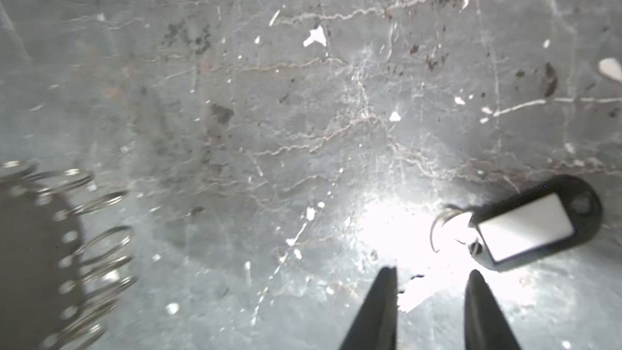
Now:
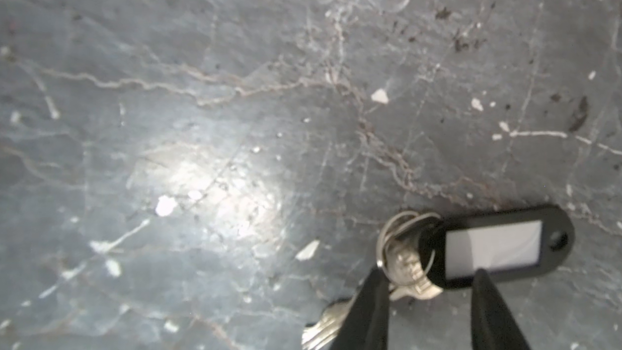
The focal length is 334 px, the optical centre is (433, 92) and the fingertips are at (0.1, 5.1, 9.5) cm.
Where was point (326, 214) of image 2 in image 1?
[388, 205]
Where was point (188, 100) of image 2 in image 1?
[305, 151]
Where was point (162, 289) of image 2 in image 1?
[320, 265]
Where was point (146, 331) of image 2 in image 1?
[319, 293]
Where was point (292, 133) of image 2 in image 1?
[355, 156]
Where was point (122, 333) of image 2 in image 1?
[310, 294]
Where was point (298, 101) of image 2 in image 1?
[353, 135]
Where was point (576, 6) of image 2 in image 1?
out of view
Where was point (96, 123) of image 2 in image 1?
[275, 174]
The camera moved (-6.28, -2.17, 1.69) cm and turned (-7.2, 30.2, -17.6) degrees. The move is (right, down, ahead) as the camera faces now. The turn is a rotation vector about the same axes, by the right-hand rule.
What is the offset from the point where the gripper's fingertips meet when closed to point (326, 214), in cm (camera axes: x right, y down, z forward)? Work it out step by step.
Match in image 1: (388, 205)
Lens distortion: small
Corrected for the turn = (388, 205) rotated by (7.2, -30.2, 17.6) degrees = (144, 129)
Disparity in x = 144 − 326 = -182 px
Pixels from centre = 144 − 433 = -289 px
Depth = (focal length × move right − pixels from centre × move ahead) / disparity = (334 × (-6.28) − (-289) × 1.69) / (-182) = (-2097.52 − (-488.41)) / (-182) = -1609.11 / (-182) = 8.8 cm
Right of the camera ≈ -2.8 cm
Down from the camera ≈ 3.0 cm
From the fingertips = (right, down, depth) − fingertips = (-2.8, 3.0, 8.8) − (0.1, 5.1, 9.5) = (-2.9, -2.1, -0.7) cm
Would the fingertips close on that exact spot? no
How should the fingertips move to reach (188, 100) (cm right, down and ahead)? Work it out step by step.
Match in image 1: (305, 151)
Lens distortion: small
Corrected for the turn = (305, 151) rotated by (7.2, -30.2, 17.6) degrees = (10, 29)
Disparity in x = 10 − 188 = -178 px
Pixels from centre = 10 − 433 = -423 px
Depth = (focal length × move right − pixels from centre × move ahead) / disparity = (334 × (-6.28) − (-423) × 1.69) / (-178) = (-2097.52 − (-714.87)) / (-178) = -1382.65 / (-178) = 7.8 cm
Right of the camera = (x − centre x) × depth / focal length = (188 − 433) × 7.8 / 334 = -5.7 cm
Down from the camera = (y − centre y) × depth / focal length = (100 − 92) × 7.8 / 334 = 0.2 cm
From the fingertips = (right, down, depth) − fingertips = (-5.7, 0.2, 7.8) − (0.1, 5.1, 9.5) = (-5.8, -4.9, -1.7) cm
Would the fingertips close on that exact spot? no
